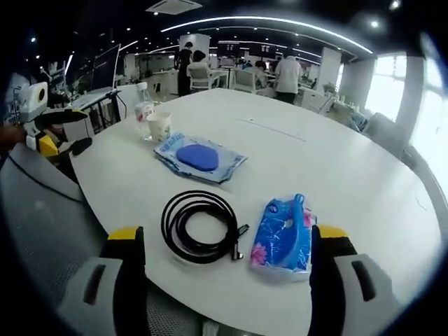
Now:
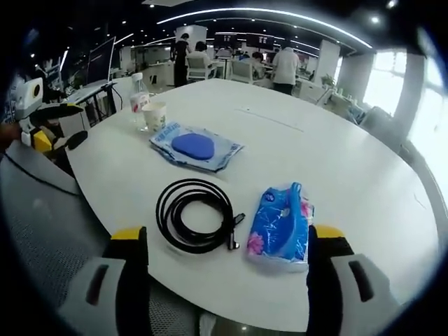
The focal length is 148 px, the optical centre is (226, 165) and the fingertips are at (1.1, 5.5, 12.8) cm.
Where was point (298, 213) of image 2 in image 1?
[301, 224]
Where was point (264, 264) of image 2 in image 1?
[268, 274]
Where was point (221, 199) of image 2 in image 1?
[225, 211]
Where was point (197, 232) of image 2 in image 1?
[202, 243]
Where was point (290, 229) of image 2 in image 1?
[293, 240]
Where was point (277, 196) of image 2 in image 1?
[281, 207]
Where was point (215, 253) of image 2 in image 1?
[219, 263]
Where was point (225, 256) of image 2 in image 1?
[228, 266]
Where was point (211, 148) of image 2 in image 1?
[215, 160]
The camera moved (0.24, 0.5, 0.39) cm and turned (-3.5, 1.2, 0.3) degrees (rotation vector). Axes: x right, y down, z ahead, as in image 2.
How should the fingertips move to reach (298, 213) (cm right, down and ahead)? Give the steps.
In image 1: (301, 224)
Lens distortion: too large to triangulate
Depth: about 19.4 cm
Right of the camera: about 10.8 cm
Down from the camera: about 7.2 cm
Offset = (right, down, depth) - fingertips = (10.8, 7.2, 19.4) - (1.1, 5.5, 12.8) = (9.7, 1.7, 6.6) cm
Would the fingertips close on that exact spot? no
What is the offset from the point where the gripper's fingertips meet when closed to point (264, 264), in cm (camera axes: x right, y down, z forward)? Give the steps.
In image 1: (268, 274)
Lens distortion: too large to triangulate
Depth: about 16.9 cm
Right of the camera: about 5.4 cm
Down from the camera: about 14.1 cm
Offset = (right, down, depth) - fingertips = (5.4, 14.1, 16.9) - (1.1, 5.5, 12.8) = (4.3, 8.6, 4.1) cm
Would the fingertips close on that exact spot? no
